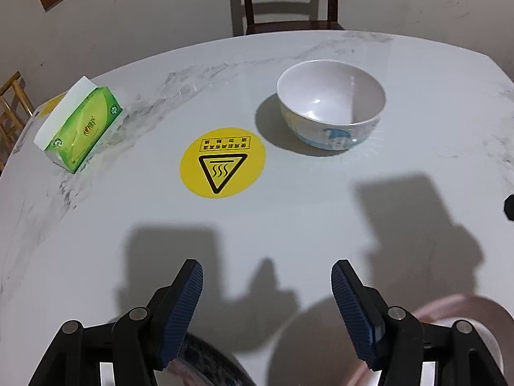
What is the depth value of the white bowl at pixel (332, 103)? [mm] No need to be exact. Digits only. 291
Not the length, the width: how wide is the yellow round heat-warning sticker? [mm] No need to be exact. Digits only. 97
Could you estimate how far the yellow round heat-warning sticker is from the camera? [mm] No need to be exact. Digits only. 271
